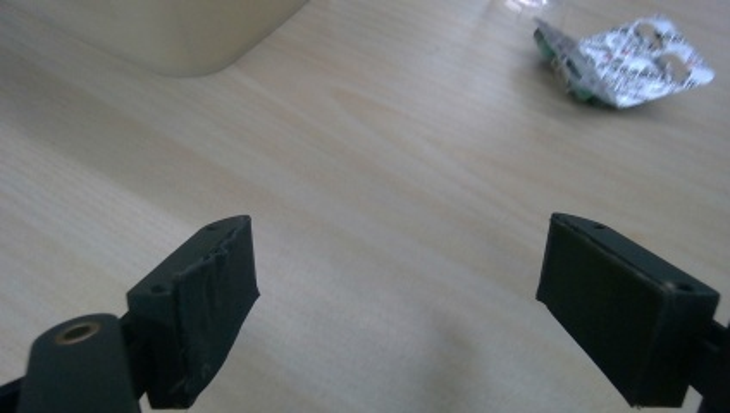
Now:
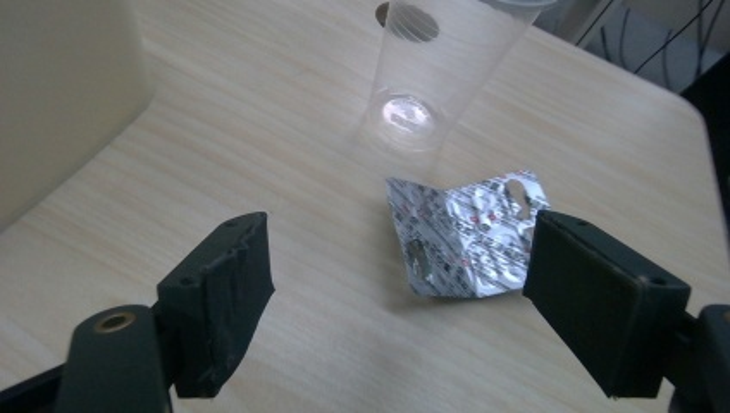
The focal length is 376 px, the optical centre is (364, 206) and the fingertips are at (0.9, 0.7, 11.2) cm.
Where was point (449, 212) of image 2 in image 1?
[582, 54]
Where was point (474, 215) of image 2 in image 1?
[607, 54]
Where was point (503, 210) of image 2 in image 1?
[635, 46]
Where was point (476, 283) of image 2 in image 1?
[615, 98]
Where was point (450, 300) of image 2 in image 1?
[598, 102]
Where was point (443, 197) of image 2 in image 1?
[577, 43]
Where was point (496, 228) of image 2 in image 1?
[629, 59]
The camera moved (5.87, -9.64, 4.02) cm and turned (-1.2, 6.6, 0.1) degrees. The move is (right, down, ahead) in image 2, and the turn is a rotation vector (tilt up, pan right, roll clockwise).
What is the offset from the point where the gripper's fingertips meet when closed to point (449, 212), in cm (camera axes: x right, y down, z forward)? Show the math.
In image 1: (582, 54)
Lens distortion: small
Without the rotation = (582, 54) rotated by (1.2, -6.6, -0.1) degrees = (529, 53)
Disparity in y = 53 - 212 = -159 px
Pixels from centre = 53 - 206 = -153 px
Depth = (focal length × move down - pixels from centre × move ahead) / disparity = (376 × (-9.64) - (-153) × 4.02) / (-159) = (-3624.64 - (-615.06)) / (-159) = -3009.58 / (-159) = 18.9 cm
Right of the camera = (x - centre x) × depth / focal length = (449 - 364) × 18.9 / 376 = 4.3 cm
Down from the camera = (y - centre y) × depth / focal length = (212 - 206) × 18.9 / 376 = 0.3 cm
From the fingertips = (right, down, depth) - fingertips = (4.3, 0.3, 18.9) - (0.9, 0.7, 11.2) = (3.4, -0.4, 7.7) cm
Would the fingertips close on that exact spot? no
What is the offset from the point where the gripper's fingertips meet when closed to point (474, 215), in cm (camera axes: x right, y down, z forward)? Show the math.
In image 1: (607, 54)
Lens distortion: small
Without the rotation = (607, 54) rotated by (1.2, -6.6, -0.1) degrees = (551, 54)
Disparity in y = 54 - 215 = -161 px
Pixels from centre = 54 - 206 = -152 px
Depth = (focal length × move down - pixels from centre × move ahead) / disparity = (376 × (-9.64) - (-152) × 4.02) / (-161) = (-3624.64 - (-611.04)) / (-161) = -3013.6 / (-161) = 18.7 cm
Right of the camera = (x - centre x) × depth / focal length = (474 - 364) × 18.7 / 376 = 5.5 cm
Down from the camera = (y - centre y) × depth / focal length = (215 - 206) × 18.7 / 376 = 0.4 cm
From the fingertips = (right, down, depth) - fingertips = (5.5, 0.4, 18.7) - (0.9, 0.7, 11.2) = (4.6, -0.3, 7.5) cm
Would the fingertips close on that exact spot? no
